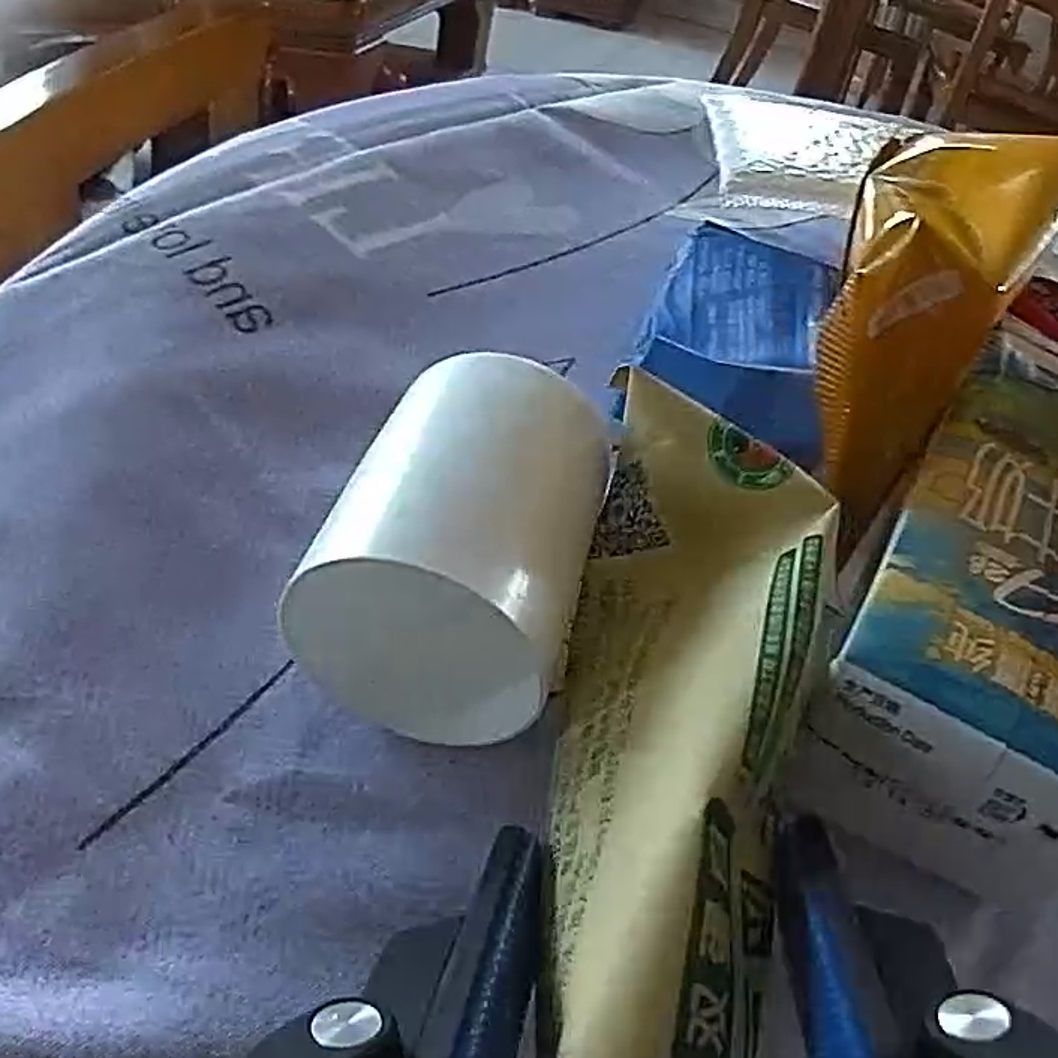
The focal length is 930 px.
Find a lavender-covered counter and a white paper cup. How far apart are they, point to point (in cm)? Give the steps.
Lavender-covered counter: pixel (9, 703), depth ≈ 12.6 cm
White paper cup: pixel (451, 553), depth ≈ 11.8 cm
Difference in the image plane ≈ 8.4 cm
Depth difference = 12.6 - 11.8 = 0.8 cm
Total distance = √(difference in the image plane² + depth difference²) = √(8.4² + 0.8²) = 8.4 cm
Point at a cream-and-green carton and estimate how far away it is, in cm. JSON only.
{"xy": [684, 763], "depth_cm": 10.4}
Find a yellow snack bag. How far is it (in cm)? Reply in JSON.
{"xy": [923, 313], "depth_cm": 15.3}
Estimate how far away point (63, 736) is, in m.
0.13
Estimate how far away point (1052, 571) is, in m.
0.14
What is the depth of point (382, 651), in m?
0.13
